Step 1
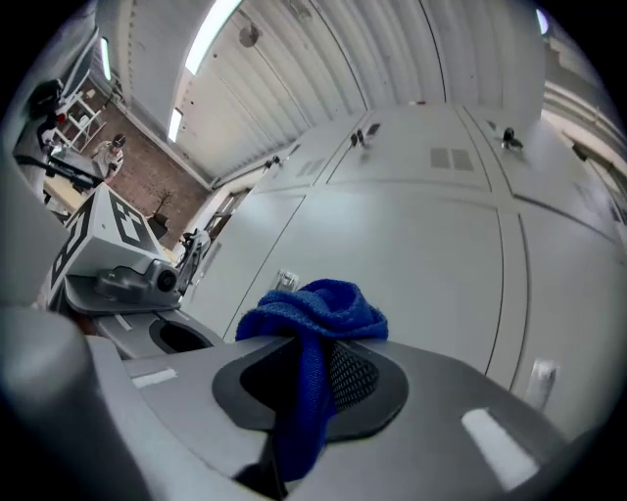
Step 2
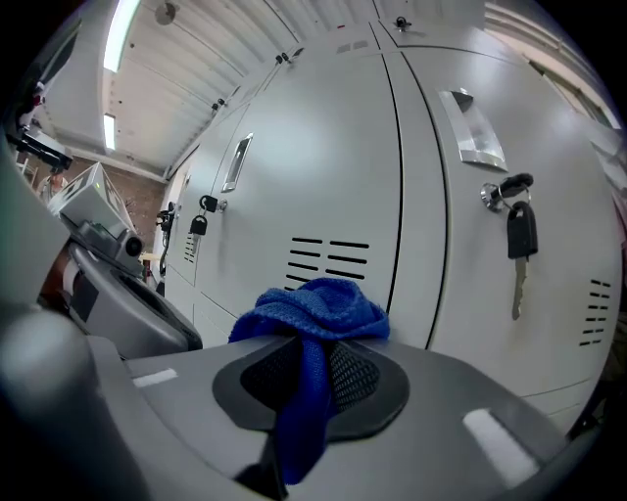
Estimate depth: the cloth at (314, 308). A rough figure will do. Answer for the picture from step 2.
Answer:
Approximately 9 cm.
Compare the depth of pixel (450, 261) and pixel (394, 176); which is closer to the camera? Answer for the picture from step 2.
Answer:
Pixel (450, 261).
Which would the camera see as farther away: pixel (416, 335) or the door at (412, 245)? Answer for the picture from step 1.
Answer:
It's the door at (412, 245).
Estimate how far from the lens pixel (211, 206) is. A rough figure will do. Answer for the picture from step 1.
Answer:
About 312 cm from the camera.
